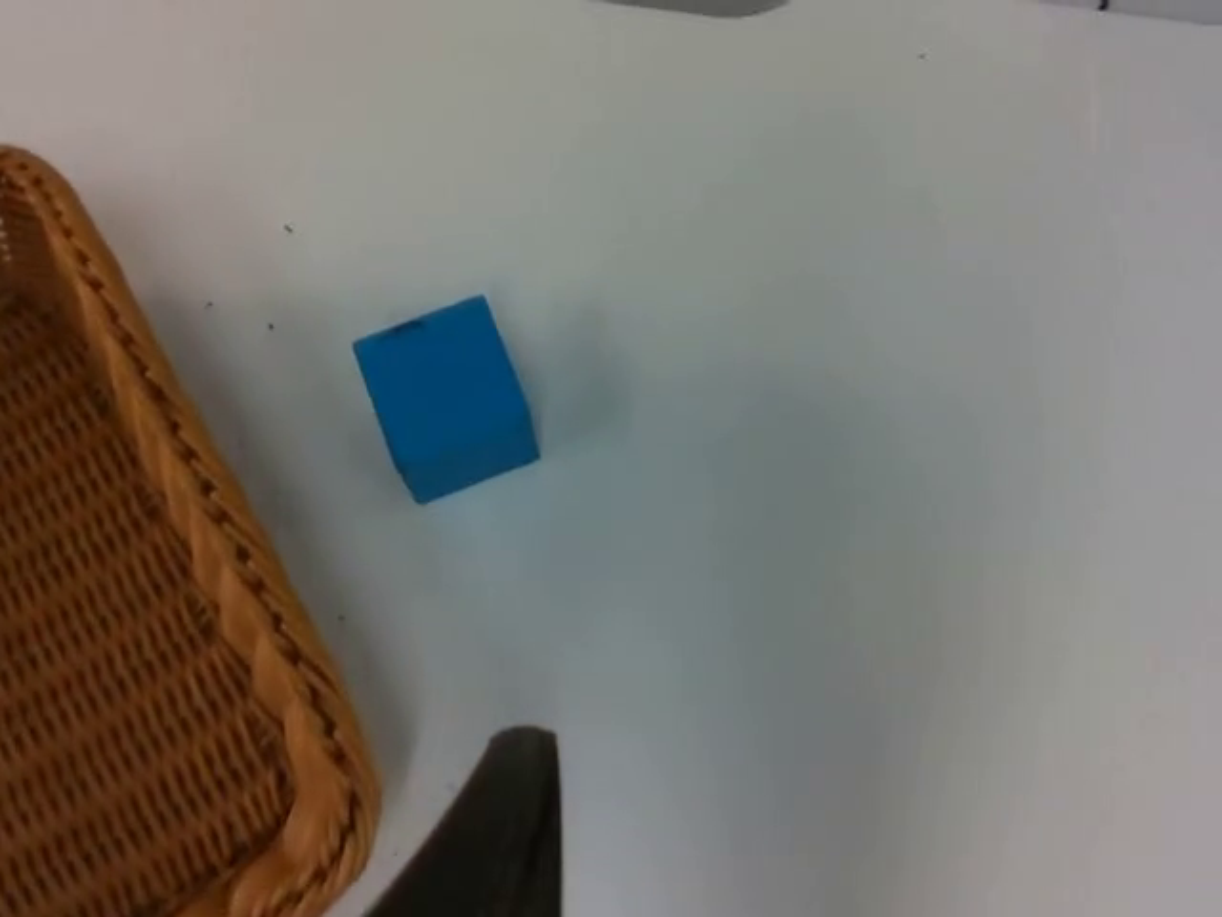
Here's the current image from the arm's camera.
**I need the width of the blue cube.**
0.049 m

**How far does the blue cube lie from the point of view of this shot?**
0.399 m

